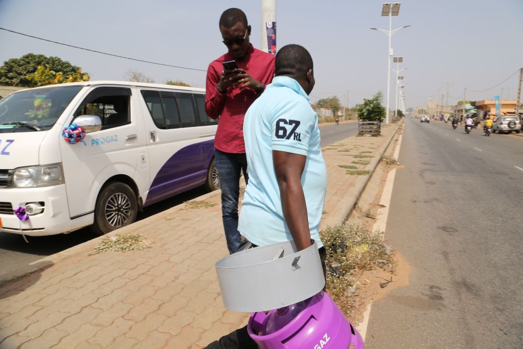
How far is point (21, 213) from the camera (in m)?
3.736
